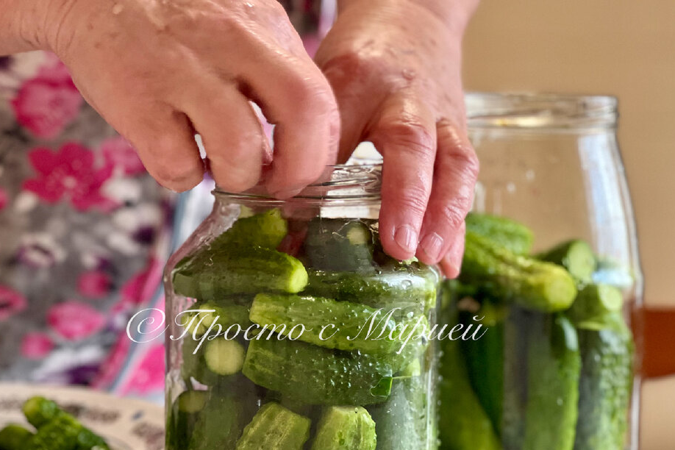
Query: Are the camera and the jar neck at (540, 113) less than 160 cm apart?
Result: Yes.
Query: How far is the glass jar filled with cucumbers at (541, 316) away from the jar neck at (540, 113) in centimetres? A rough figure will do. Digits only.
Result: 13
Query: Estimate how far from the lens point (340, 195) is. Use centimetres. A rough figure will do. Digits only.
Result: 71
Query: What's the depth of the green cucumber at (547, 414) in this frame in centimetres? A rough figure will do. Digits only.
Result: 80
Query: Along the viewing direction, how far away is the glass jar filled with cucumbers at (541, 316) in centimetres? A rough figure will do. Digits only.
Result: 81
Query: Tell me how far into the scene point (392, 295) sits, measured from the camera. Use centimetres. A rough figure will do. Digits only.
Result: 69
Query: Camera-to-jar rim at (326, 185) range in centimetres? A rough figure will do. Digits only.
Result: 70
